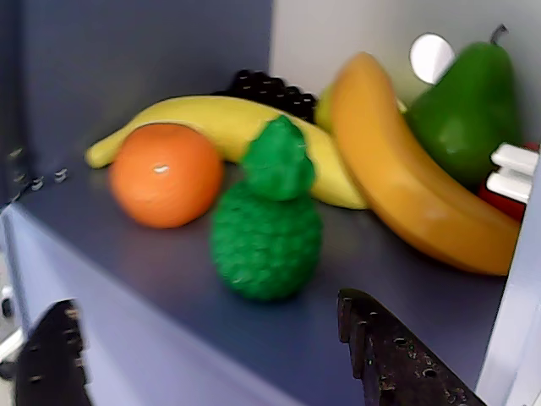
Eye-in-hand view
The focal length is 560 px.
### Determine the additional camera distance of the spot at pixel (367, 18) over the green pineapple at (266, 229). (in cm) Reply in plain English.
Something like 16.7 centimeters.

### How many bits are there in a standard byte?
Eight bits

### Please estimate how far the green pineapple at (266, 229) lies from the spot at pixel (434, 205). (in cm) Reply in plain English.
approx 7.9 centimeters

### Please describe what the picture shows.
The picture shows several imitation fruits, including an orange, a green pineapple, a pear and banana-shaped pieces, arranged on a shelf with dark gripper fingers visible at the lower edge.

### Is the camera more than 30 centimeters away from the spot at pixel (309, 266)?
no

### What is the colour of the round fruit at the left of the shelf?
Orange

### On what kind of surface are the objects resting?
The objects are resting on a flat, bluish-grey shelf with raised walls behind it.

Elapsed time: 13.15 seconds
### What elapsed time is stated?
13.15 seconds

